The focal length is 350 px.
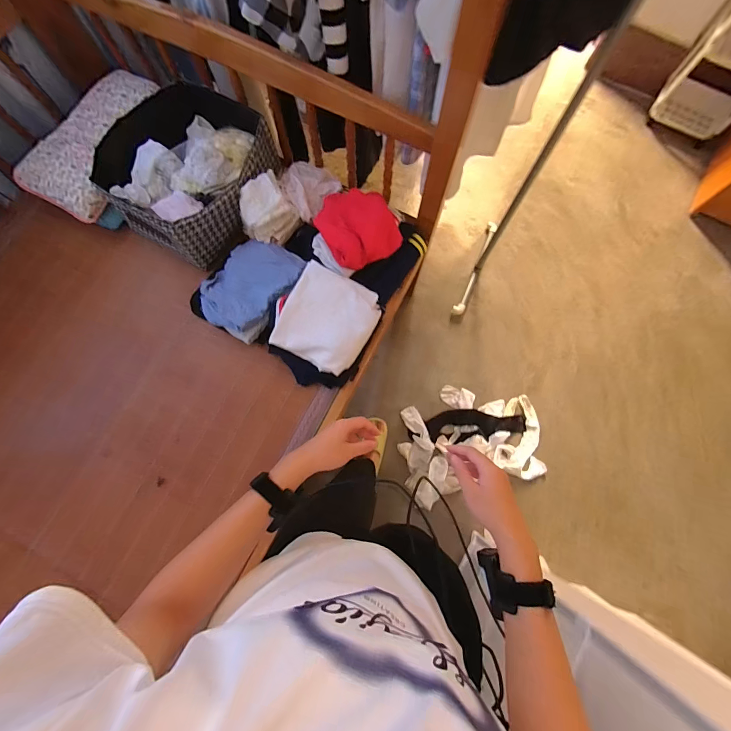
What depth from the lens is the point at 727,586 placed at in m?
1.16

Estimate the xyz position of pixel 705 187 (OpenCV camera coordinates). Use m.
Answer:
(1.425, -0.747, 1.457)

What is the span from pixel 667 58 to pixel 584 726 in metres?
2.29

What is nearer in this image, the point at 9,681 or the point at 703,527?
the point at 9,681

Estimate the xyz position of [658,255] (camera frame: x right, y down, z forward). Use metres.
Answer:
(1.201, -0.452, 1.424)

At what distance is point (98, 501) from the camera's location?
87.2 centimetres

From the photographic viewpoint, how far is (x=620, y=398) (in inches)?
51.29

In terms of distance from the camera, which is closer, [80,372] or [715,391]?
[80,372]

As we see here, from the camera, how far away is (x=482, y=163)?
63.04 inches

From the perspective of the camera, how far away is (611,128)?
5.119ft

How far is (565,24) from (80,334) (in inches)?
52.21

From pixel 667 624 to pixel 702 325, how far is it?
1.16 meters

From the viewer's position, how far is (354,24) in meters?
0.69

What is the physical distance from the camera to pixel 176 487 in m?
0.87

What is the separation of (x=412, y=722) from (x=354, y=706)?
1.26 inches

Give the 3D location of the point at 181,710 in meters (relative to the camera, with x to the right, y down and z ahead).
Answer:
(-0.083, 0.156, 0.157)

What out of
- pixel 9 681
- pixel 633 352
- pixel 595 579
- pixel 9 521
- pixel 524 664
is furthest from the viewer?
pixel 633 352

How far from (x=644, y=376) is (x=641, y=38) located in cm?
147.5

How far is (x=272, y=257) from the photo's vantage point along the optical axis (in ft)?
3.03

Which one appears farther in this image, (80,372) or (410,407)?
(410,407)

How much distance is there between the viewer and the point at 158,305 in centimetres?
101.2

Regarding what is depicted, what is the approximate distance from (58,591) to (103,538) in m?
0.82

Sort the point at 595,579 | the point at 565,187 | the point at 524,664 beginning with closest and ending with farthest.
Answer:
the point at 524,664 → the point at 595,579 → the point at 565,187
